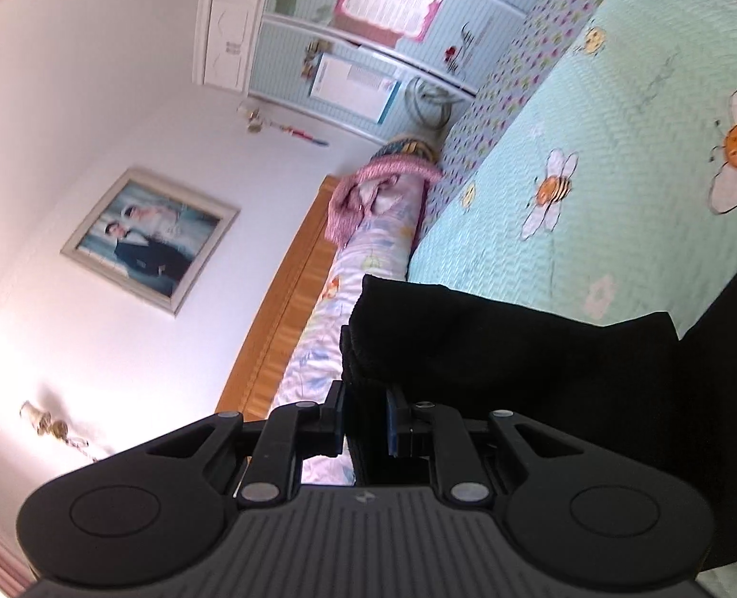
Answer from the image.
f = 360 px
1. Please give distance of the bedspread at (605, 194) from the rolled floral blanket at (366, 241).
Around 1021 millimeters, point to point.
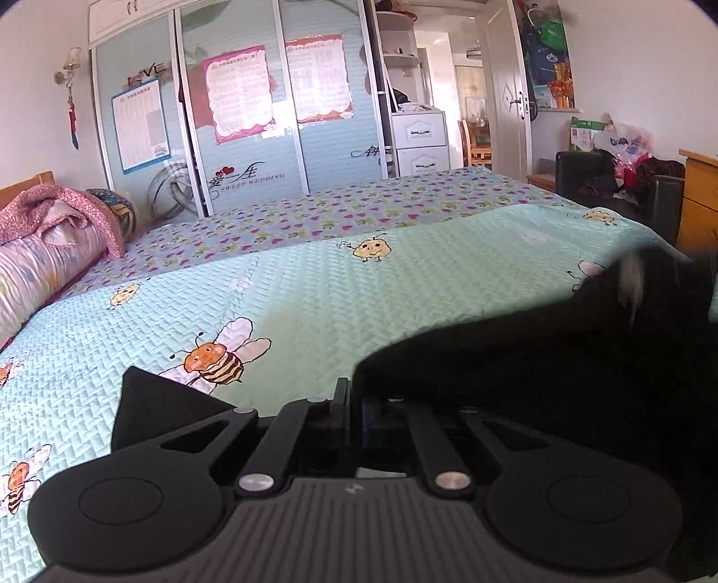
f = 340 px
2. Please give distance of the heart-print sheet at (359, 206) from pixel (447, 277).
Around 578 millimeters, point to point.
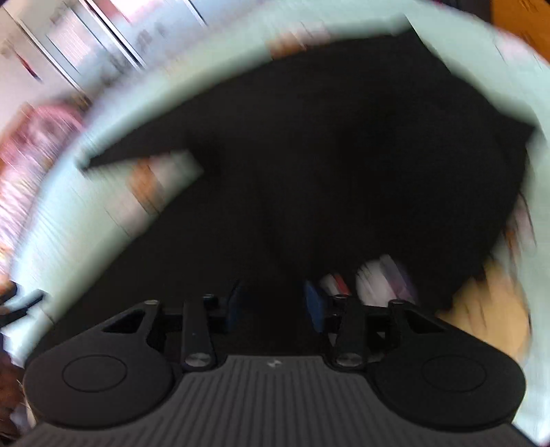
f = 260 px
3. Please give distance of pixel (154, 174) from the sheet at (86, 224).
Around 213 millimeters, point to point.
